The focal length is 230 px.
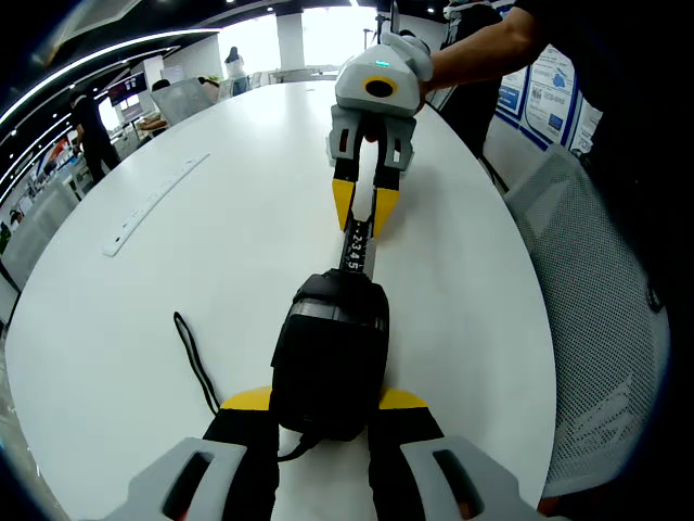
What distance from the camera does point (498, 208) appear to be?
0.911ft

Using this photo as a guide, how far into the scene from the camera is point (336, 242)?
22.9 centimetres

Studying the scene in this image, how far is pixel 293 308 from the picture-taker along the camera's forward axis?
0.088 meters

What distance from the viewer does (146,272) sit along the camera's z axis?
207 millimetres

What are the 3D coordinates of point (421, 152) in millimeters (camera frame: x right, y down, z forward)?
(165, -234, 375)

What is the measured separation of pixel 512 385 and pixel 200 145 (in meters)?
0.715

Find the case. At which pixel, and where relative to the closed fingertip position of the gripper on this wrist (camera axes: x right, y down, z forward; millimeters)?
[329, 352], offset (-6, -30, -36)

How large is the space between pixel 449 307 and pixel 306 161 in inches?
11.80

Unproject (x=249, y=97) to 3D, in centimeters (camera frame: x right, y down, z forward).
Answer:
(-44.1, -91.8, 87.1)

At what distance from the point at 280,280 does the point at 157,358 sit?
0.140 m

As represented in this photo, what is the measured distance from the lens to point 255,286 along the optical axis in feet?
0.650

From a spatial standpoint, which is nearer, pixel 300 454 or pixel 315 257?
pixel 300 454

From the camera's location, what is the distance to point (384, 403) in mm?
88

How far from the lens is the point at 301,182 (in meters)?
0.297

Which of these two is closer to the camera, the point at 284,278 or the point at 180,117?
the point at 284,278

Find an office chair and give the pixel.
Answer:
(607,315)

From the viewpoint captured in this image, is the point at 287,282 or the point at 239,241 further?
the point at 239,241

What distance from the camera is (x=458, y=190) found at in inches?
11.72

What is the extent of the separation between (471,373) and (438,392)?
33mm
